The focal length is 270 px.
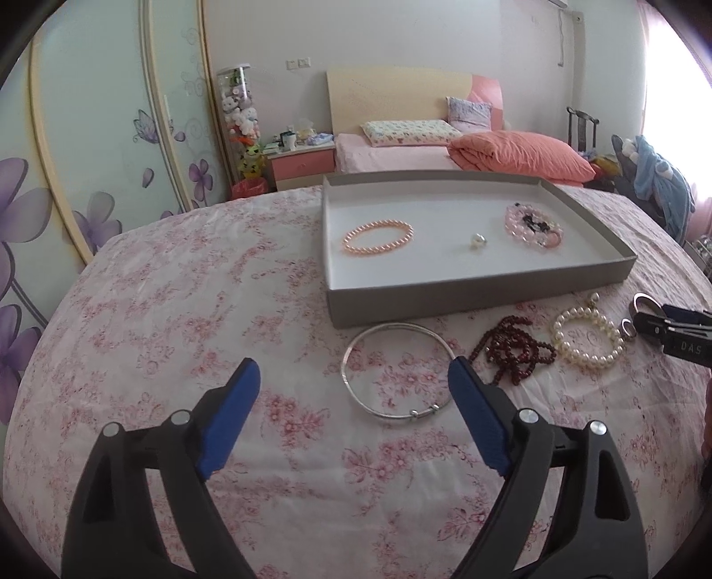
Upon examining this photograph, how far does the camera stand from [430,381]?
15.1 centimetres

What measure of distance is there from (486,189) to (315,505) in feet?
1.273

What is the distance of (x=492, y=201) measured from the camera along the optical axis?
31.3 cm

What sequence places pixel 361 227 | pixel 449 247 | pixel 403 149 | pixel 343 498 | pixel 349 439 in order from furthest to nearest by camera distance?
pixel 403 149
pixel 361 227
pixel 449 247
pixel 349 439
pixel 343 498

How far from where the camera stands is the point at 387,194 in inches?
12.81

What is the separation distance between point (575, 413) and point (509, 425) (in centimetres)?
11.1

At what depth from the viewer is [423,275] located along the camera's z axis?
21.7cm

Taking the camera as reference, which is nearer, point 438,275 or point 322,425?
point 322,425

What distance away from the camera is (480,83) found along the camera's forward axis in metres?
1.626

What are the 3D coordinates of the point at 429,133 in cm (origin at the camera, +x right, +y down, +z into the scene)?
(49.0, -102.9, 153.8)

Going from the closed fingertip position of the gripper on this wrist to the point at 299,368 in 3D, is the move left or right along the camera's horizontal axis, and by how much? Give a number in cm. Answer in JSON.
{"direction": "left", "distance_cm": 3.4}

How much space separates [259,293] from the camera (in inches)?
8.49

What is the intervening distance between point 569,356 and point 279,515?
20.4cm

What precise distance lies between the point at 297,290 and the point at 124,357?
0.170m

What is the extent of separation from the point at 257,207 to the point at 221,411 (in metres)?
0.324

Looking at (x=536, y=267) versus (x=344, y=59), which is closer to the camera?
(x=536, y=267)

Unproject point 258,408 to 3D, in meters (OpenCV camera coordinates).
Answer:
(-0.057, 0.069, 0.143)

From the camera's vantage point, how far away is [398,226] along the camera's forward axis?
0.893 feet

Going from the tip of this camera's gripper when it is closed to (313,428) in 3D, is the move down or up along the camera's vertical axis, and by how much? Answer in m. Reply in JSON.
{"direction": "down", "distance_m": 0.040}

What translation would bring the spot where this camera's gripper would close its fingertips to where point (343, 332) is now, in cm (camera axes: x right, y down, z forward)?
(-0.7, -0.7, 5.1)

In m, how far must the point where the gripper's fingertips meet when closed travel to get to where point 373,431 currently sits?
0.041

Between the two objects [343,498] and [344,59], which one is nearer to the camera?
[343,498]

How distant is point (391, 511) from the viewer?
9.8 cm

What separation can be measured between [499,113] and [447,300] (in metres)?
2.523

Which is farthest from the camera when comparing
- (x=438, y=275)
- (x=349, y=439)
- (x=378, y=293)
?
(x=438, y=275)

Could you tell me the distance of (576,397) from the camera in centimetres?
12.4

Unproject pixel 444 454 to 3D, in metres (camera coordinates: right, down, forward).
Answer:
(0.046, 0.085, 0.118)
